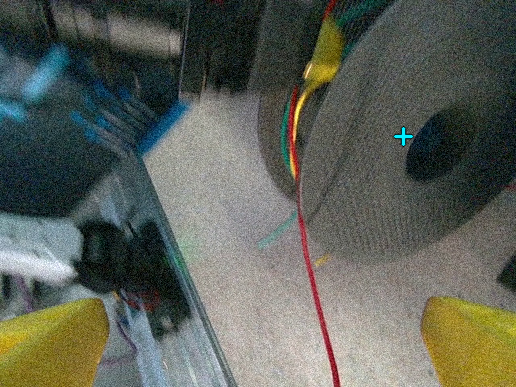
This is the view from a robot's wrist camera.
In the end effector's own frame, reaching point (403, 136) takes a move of 0.077 meters right, 0.026 meters up and 0.101 meters forward.
